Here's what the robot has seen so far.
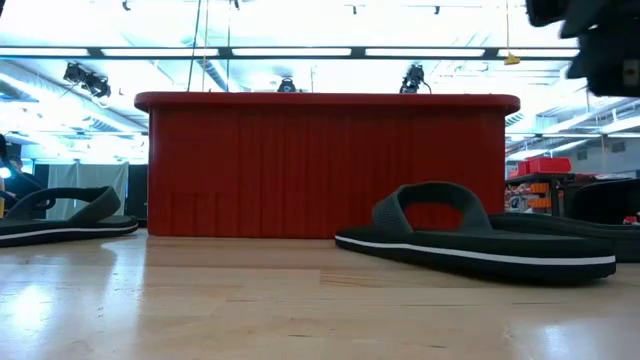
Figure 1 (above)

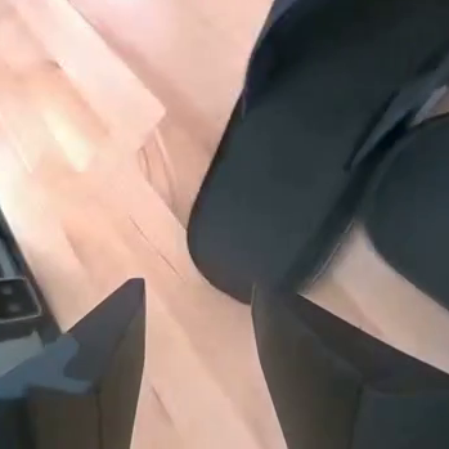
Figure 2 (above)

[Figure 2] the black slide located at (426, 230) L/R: right
